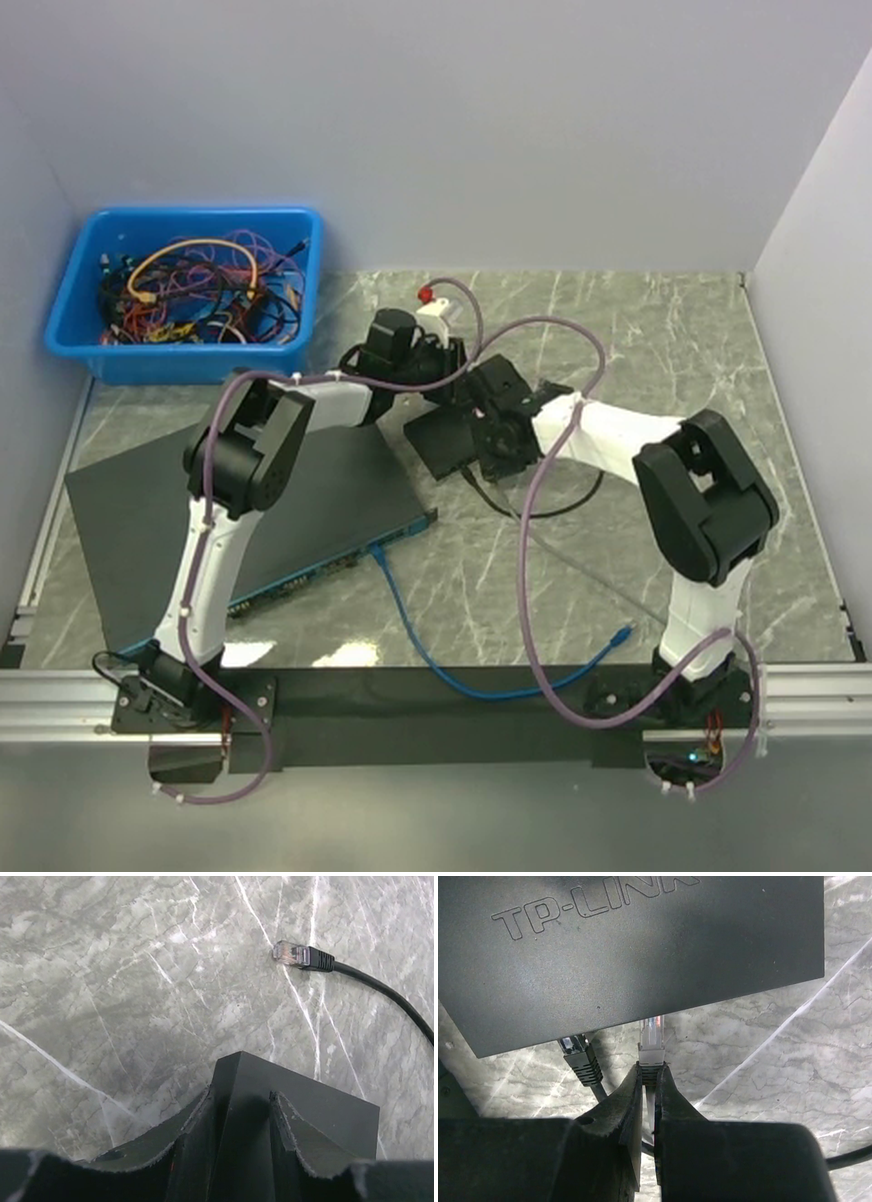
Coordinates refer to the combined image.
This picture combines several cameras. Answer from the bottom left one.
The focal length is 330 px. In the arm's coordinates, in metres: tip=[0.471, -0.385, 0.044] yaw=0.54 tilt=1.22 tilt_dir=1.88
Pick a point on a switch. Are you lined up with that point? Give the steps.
Switch: at (324, 1114)
Going straight down, the gripper lands at: (243, 1096)
Offset right in the picture ≈ 0.047 m
Offset up in the picture ≈ -0.005 m
Picture right, in the arm's axes = (cos(yaw), sin(yaw)) = (cos(0.54), sin(0.54)) = (0.858, 0.514)
Picture up, in the arm's axes = (-sin(yaw), cos(yaw)) = (-0.514, 0.858)
Move = offset right * picture right + offset up * picture up = 0.047 * (0.858, 0.514) + (-0.005) * (-0.514, 0.858) = (0.043, 0.020) m
New position = tip + move = (0.471, -0.385) + (0.043, 0.020) = (0.514, -0.365) m
Length of the move = sqrt(0.043^2 + 0.020^2) = 0.047 m
Lined up (within 0.02 m)? 0.047 >= 0.02, so no
